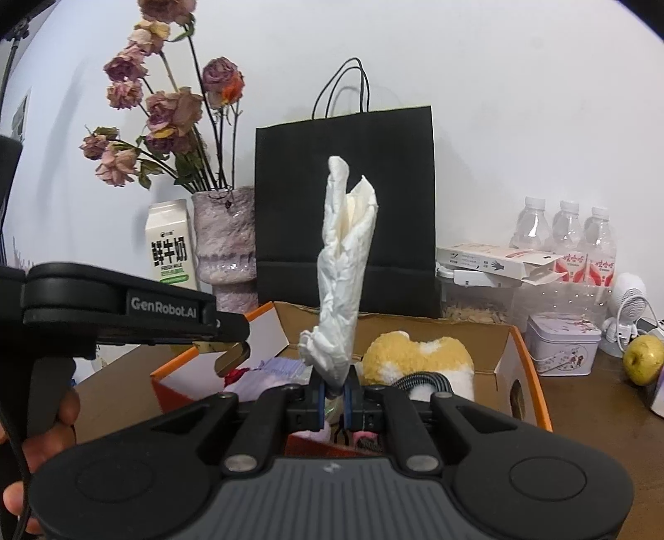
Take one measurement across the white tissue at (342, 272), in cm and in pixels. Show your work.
Physical size ≈ 1.5 cm
Endpoints: (317, 269), (363, 276)
Size in the image = √((363 - 317)² + (276 - 269)²) = 47 px
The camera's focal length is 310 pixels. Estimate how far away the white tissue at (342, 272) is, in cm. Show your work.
Depth = focal length × physical size / size in the image = 310 × 1.5 / 47 = 9.9 cm
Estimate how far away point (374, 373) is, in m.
0.265
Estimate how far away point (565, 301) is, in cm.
36.4
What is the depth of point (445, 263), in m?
0.380
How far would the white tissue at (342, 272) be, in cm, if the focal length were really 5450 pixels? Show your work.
Depth = focal length × physical size / size in the image = 5450 × 1.5 / 47 = 173.9 cm
